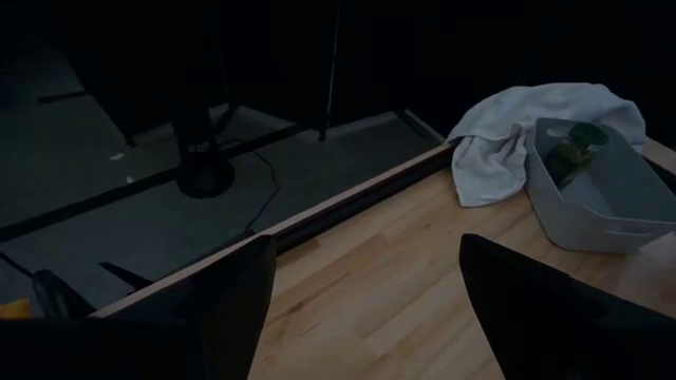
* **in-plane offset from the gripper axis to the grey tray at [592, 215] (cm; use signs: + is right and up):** [29.1, -10.9]
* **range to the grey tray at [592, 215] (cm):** 40.7
